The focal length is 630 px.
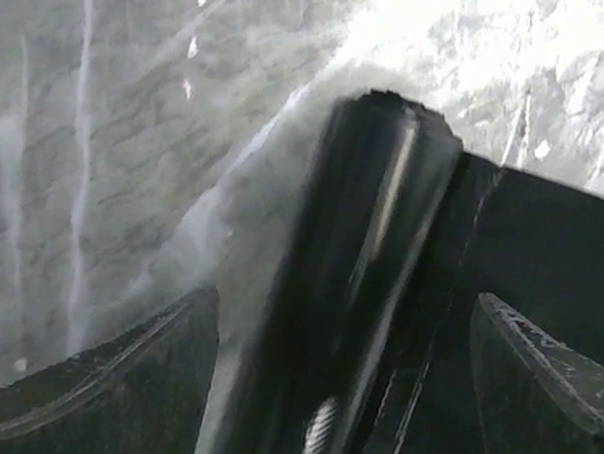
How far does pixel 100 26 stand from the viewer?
12.5 cm

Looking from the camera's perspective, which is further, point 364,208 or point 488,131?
point 488,131

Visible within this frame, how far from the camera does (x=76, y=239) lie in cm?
13.5

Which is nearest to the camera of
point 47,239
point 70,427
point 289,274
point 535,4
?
point 70,427

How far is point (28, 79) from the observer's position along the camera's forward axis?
0.12 meters

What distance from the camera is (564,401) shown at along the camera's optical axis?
0.08 m

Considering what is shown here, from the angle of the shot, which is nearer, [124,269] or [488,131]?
[124,269]

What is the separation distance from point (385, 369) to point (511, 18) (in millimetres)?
108

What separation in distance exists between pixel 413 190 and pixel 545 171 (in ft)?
0.28

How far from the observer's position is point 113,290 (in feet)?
0.47

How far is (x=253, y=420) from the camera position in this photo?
0.521 feet

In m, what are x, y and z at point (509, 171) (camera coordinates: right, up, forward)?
(0.055, 0.015, 0.161)

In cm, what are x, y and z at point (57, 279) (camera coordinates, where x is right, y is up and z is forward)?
(-5.0, -1.1, 13.5)

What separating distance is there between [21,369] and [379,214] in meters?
0.08

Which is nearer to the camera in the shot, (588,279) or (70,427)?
(70,427)

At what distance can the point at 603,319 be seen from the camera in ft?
0.48

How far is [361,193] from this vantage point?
0.15 metres

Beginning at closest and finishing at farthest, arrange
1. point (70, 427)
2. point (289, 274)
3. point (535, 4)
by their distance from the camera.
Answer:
point (70, 427) → point (289, 274) → point (535, 4)

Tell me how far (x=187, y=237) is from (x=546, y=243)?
8.8 cm

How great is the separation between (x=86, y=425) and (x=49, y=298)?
5.7 centimetres

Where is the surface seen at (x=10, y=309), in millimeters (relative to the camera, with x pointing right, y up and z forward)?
(-58, -17, 132)

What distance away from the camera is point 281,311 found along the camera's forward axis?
0.517ft

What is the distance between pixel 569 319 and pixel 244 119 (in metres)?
0.09
